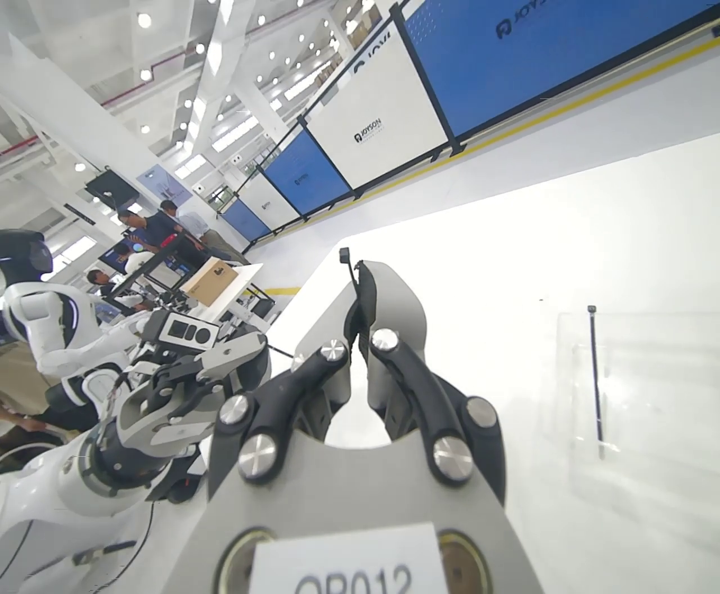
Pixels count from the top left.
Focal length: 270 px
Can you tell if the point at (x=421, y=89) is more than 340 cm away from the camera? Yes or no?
no
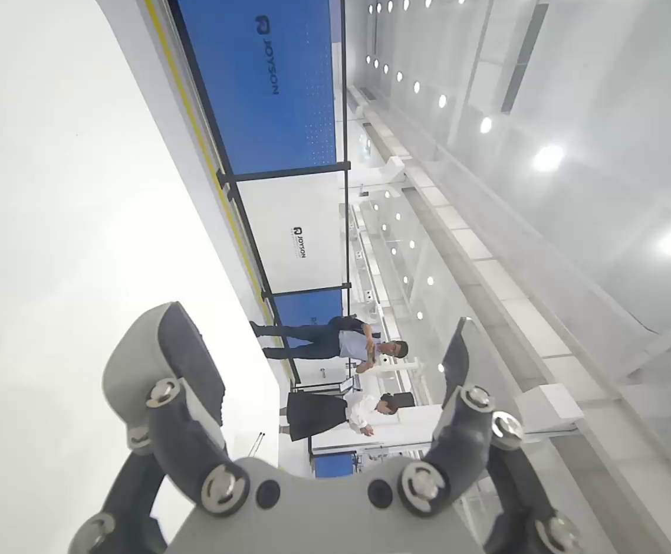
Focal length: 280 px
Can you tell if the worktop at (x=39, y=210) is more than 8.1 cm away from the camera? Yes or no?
yes
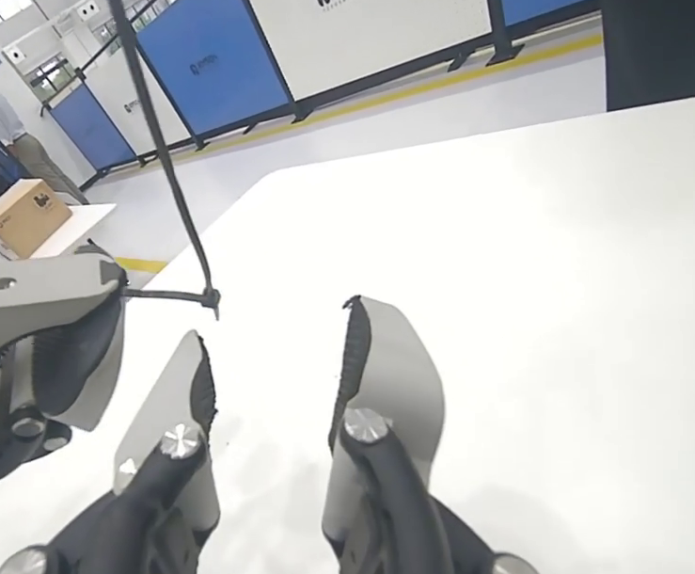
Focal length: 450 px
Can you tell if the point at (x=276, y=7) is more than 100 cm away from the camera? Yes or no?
yes
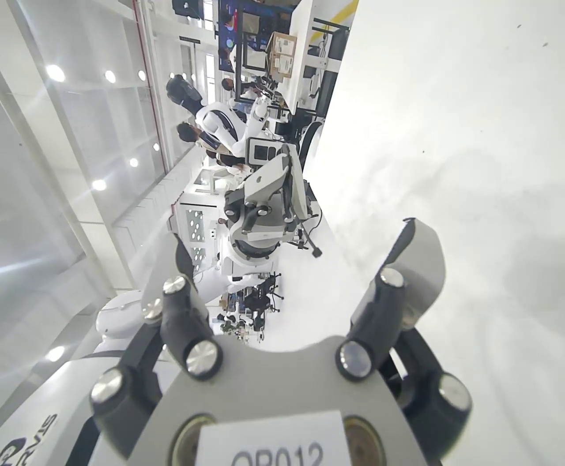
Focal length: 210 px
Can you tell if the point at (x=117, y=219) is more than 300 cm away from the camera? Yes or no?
yes
